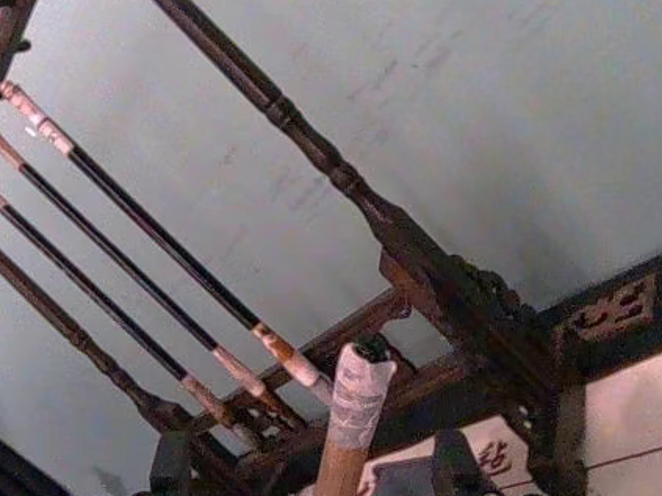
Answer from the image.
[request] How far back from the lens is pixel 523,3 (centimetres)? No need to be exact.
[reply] approximately 32 cm
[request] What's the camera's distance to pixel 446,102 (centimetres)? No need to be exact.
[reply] approximately 36 cm
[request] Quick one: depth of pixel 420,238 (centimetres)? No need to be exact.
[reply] approximately 28 cm
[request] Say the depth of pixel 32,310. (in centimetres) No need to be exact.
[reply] approximately 67 cm
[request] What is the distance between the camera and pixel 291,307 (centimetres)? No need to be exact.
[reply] approximately 50 cm
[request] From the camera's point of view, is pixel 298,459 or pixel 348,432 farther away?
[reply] pixel 298,459
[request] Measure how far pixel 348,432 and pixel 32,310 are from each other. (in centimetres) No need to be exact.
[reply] approximately 61 cm
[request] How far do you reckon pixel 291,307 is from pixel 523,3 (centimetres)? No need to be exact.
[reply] approximately 28 cm
